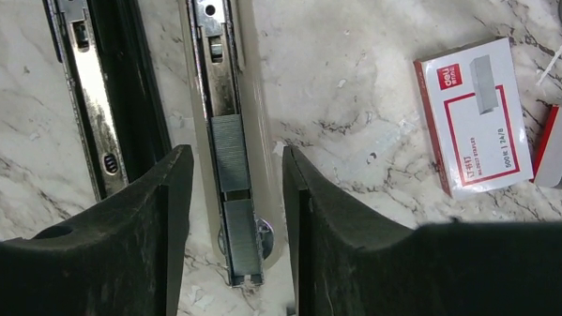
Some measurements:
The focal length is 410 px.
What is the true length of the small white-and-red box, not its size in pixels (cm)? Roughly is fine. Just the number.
7

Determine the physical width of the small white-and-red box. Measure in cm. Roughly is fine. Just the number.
4

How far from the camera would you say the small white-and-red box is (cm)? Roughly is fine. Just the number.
18

